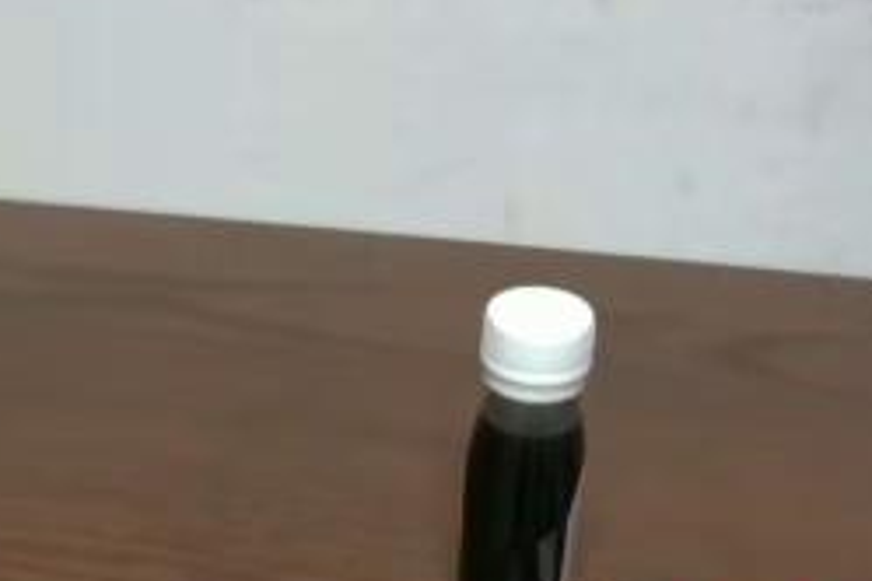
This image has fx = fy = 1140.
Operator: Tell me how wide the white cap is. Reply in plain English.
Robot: I'd put it at 2.8cm.
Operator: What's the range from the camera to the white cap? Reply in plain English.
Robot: The camera is 29.6cm from the white cap.
